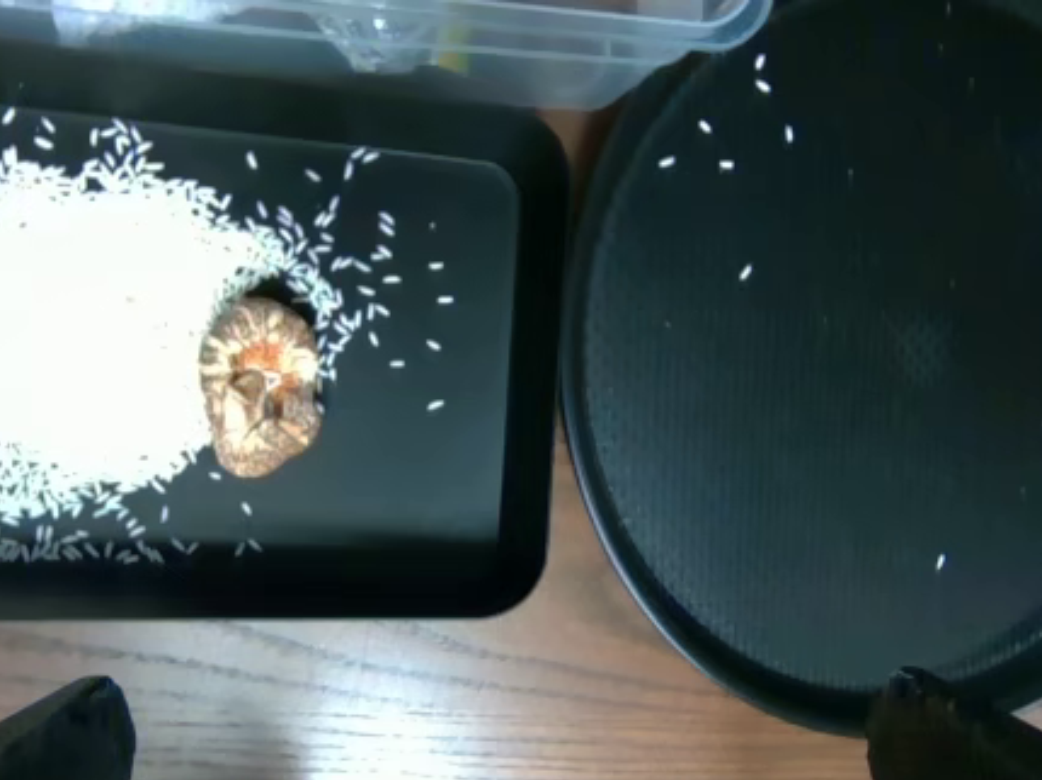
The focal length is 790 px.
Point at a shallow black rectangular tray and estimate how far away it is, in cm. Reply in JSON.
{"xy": [396, 522], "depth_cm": 32.2}
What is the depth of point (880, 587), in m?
0.374
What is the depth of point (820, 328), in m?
0.354
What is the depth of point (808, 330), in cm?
35.3
